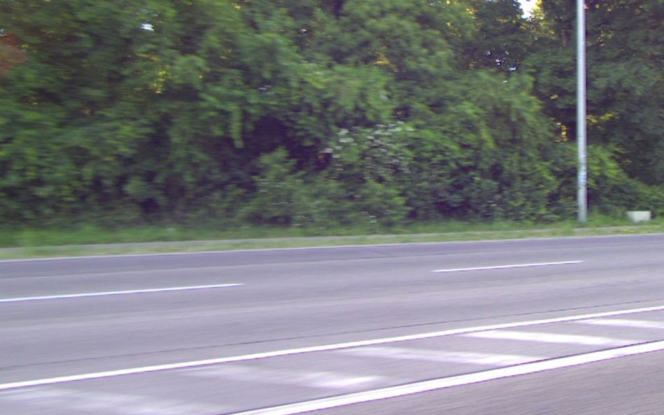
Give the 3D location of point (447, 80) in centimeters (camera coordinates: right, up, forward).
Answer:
(360, 380, 2118)

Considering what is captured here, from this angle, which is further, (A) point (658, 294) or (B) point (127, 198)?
(B) point (127, 198)

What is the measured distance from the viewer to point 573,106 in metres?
24.5

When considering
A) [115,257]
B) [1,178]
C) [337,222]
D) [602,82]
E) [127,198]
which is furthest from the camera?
[602,82]

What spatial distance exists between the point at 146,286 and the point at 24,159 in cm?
853

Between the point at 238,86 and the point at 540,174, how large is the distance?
9998mm

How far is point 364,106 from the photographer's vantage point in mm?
18264

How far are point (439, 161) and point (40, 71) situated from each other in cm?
1076

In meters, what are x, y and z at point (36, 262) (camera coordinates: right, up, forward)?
(-4.24, -0.75, 10.21)

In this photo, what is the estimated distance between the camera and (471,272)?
952cm

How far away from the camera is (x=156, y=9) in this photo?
16.5m

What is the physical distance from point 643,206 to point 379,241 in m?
14.0

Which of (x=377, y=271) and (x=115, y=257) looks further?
(x=115, y=257)

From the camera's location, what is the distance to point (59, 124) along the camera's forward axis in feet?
53.1

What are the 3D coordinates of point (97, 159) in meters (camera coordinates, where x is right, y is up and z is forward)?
(-5.36, 1.08, 16.05)

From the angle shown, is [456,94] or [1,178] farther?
[456,94]

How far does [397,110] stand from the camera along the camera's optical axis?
20564 millimetres

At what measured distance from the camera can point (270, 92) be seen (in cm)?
1722

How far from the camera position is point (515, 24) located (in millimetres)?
26722

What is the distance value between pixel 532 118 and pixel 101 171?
1270cm

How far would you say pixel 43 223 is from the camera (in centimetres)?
1569

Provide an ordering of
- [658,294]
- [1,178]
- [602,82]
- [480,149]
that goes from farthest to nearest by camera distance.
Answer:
[602,82]
[480,149]
[1,178]
[658,294]

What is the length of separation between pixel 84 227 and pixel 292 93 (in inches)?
224
